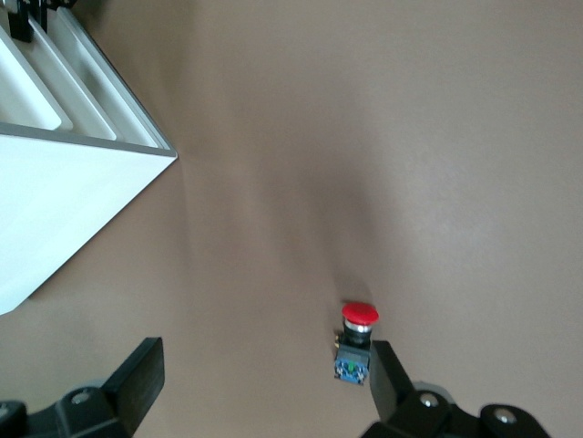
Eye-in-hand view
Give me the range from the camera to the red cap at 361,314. 36.4 cm
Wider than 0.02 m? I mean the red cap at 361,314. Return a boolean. true
